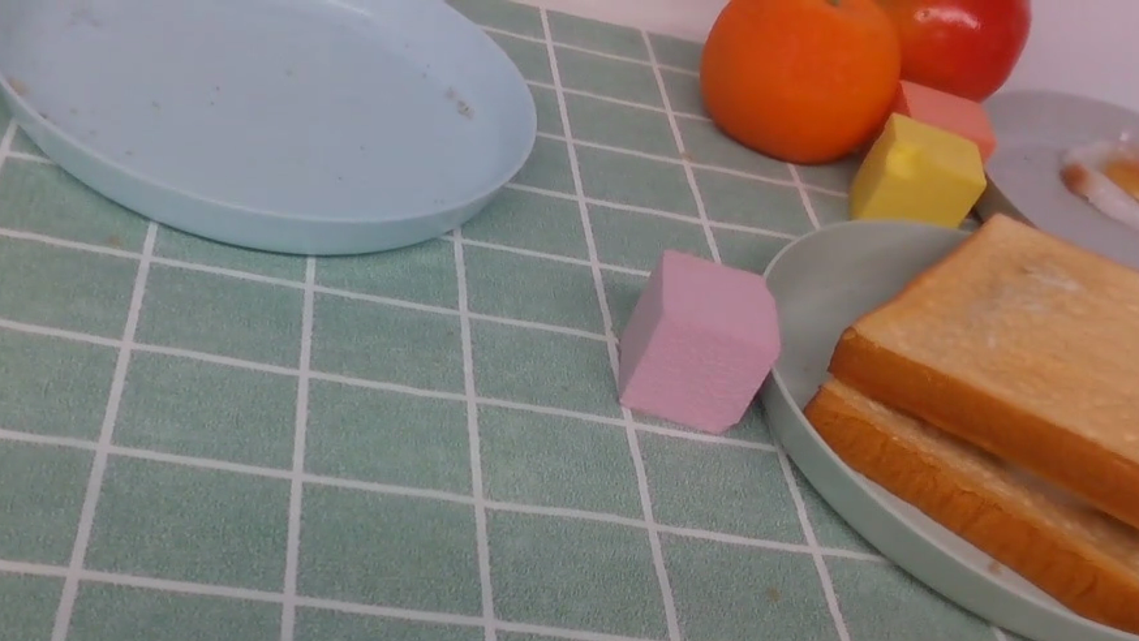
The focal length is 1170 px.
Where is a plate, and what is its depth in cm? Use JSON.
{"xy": [296, 125], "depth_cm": 42.8}
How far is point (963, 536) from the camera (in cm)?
34.8
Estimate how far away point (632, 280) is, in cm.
42.5
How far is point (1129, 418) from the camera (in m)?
0.325
